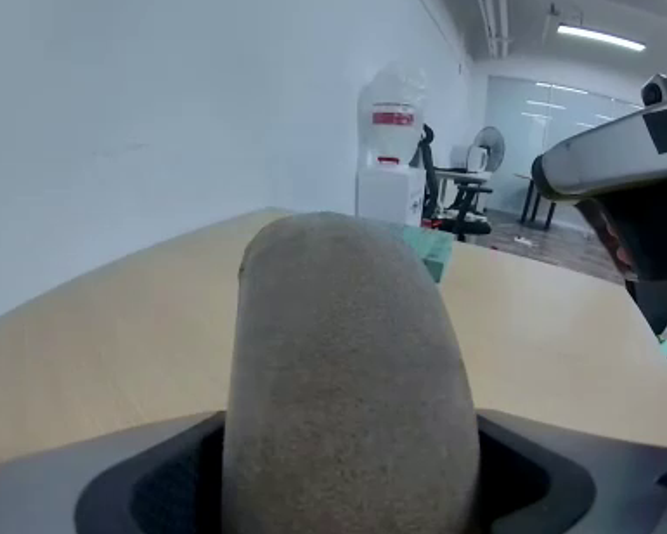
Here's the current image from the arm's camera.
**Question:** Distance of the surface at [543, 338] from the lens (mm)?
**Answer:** 283 mm.

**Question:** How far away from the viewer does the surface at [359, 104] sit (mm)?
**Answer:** 1280 mm.

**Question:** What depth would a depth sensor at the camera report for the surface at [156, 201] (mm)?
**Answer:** 616 mm.

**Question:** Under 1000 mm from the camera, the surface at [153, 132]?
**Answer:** Yes.

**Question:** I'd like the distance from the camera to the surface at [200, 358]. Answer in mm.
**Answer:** 281 mm.

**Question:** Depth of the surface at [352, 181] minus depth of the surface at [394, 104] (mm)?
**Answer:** 208 mm.

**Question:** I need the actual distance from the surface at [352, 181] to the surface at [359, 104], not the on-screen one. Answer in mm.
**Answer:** 411 mm.

